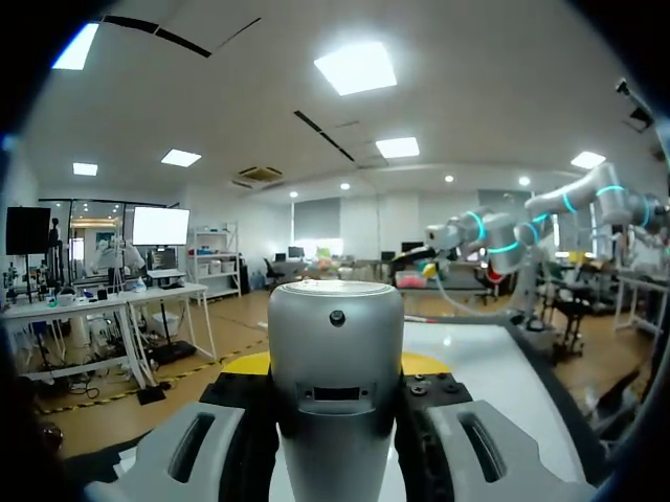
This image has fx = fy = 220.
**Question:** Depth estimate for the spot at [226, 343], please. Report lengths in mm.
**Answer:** Close to 2169mm.

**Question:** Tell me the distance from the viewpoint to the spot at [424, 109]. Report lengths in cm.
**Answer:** Estimated at 200.9cm.

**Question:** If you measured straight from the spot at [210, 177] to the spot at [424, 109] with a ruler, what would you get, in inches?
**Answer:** Roughly 160.5in in a straight line.

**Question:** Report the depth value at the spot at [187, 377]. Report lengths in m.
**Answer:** It's roughly 1.359m from the lens.

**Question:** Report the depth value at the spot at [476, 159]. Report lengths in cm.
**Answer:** 309.9cm or so.

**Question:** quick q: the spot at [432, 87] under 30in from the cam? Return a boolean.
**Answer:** false

